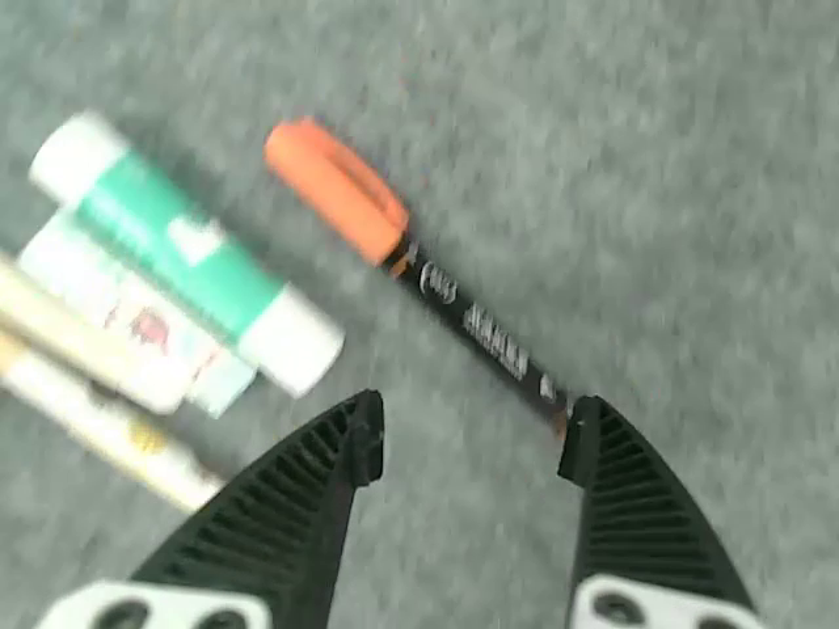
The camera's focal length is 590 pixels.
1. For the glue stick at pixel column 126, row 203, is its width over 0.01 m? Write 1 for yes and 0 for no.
1
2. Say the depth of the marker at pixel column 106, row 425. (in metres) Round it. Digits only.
0.16
